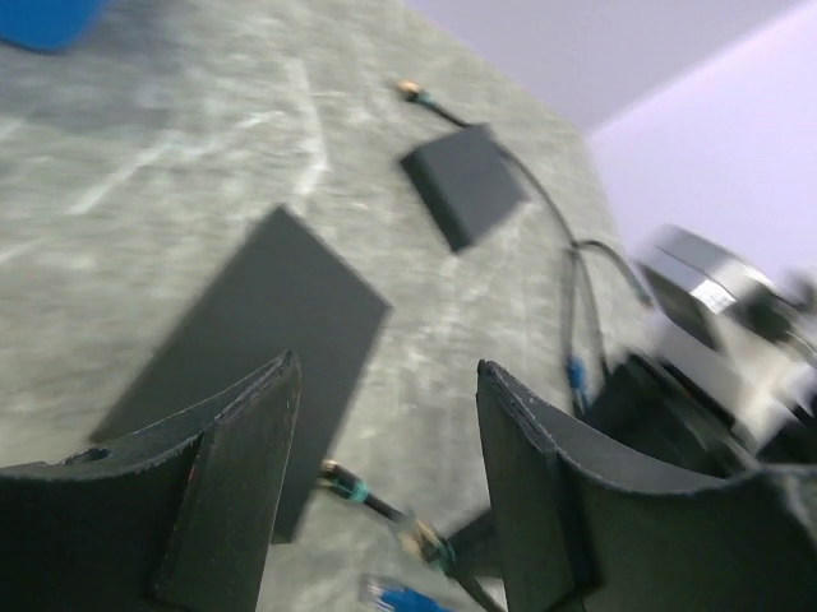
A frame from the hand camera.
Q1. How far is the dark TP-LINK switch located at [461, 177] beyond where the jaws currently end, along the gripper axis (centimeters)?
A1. around 30.7 cm

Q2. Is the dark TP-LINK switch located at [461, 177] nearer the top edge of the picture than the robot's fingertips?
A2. yes

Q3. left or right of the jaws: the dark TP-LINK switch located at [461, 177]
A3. right

